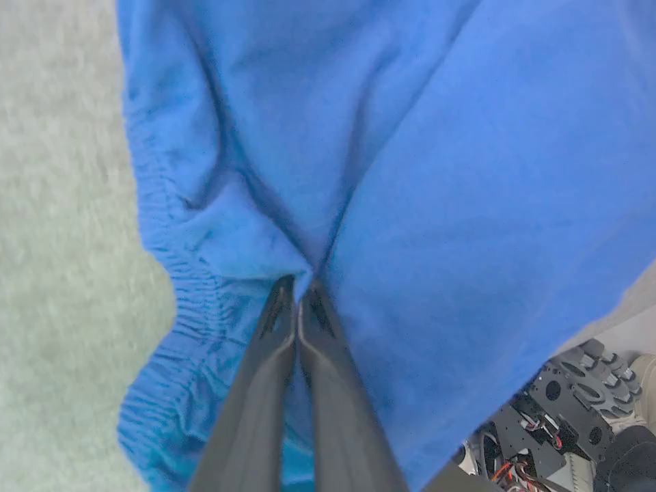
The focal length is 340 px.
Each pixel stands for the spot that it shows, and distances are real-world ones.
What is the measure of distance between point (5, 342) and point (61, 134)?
6.1 cm

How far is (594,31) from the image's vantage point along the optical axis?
0.419ft

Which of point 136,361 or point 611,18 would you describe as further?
point 611,18

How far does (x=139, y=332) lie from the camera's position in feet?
0.332

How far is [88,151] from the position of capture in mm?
89

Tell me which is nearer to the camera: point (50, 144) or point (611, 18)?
point (50, 144)

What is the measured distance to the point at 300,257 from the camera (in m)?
0.100

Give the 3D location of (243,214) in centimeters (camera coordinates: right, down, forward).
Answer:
(-2.4, -0.9, 9.5)

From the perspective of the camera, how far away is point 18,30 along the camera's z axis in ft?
0.263

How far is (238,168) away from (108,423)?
91 mm

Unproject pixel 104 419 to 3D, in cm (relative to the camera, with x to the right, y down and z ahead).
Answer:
(-7.1, 5.5, 10.3)

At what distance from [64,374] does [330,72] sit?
12.2cm

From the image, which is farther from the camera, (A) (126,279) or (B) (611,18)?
(B) (611,18)

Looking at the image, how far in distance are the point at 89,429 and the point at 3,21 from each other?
0.120 metres

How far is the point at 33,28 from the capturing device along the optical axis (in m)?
0.081

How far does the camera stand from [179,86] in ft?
0.288

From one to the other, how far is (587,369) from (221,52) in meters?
0.411

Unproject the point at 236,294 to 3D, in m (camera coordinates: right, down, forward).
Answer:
(-0.028, 0.015, 0.101)

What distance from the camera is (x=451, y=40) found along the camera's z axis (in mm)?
114

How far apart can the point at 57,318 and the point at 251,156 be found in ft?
0.240

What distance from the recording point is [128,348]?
0.101 metres
